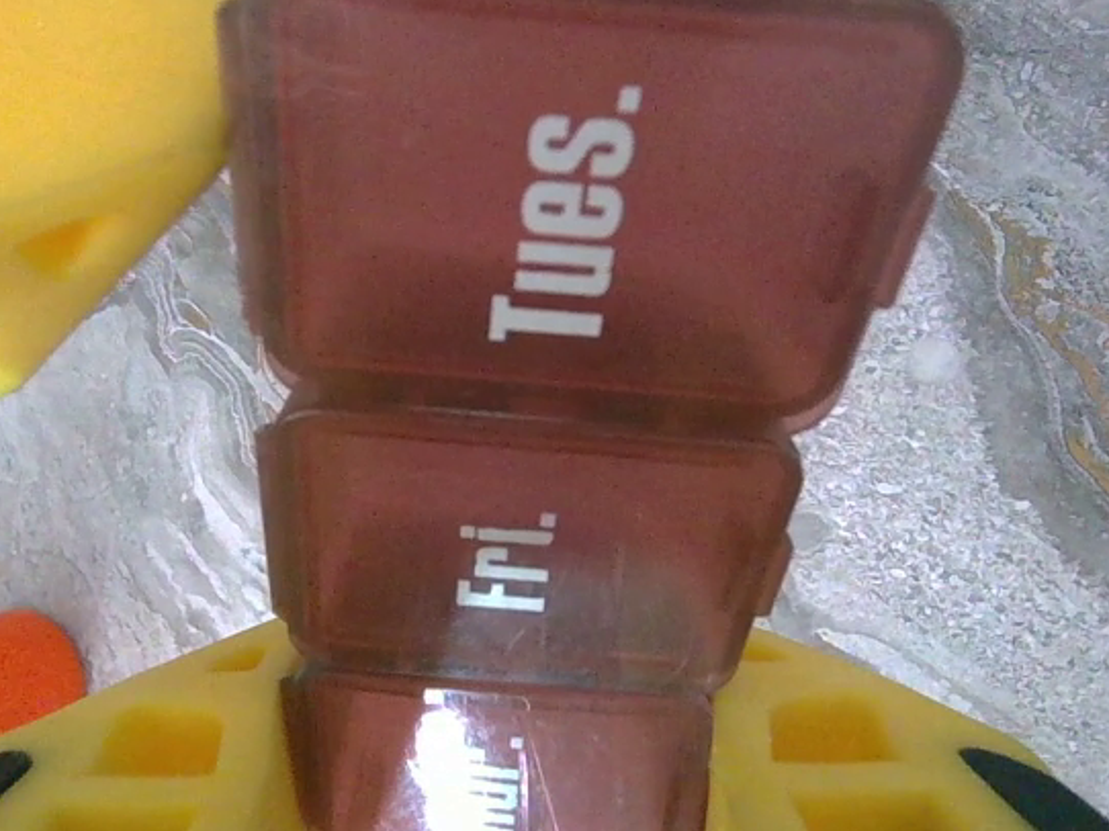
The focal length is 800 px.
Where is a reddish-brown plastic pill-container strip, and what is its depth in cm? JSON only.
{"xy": [445, 543], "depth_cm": 6.6}
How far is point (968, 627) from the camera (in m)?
0.190
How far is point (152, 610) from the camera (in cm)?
24.5
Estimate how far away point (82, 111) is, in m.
0.045
